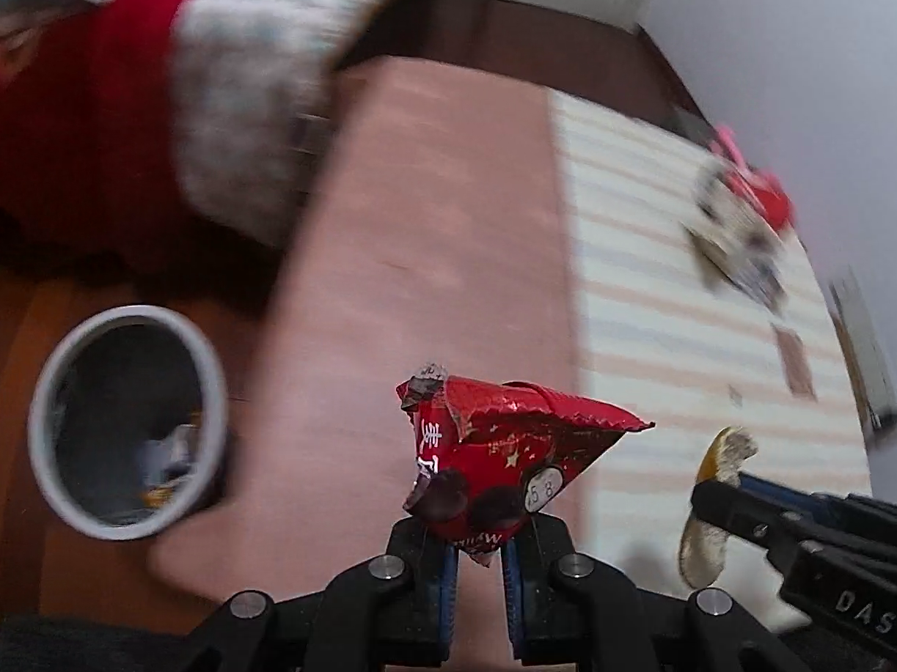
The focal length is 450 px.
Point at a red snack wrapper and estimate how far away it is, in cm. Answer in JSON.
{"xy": [502, 459], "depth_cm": 8.9}
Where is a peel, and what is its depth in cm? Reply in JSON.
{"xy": [705, 555], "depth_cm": 19.1}
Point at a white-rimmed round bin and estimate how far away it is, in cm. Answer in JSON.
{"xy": [128, 422], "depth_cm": 48.2}
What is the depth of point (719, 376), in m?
0.34
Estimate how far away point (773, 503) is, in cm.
14.5
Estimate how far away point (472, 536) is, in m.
0.09
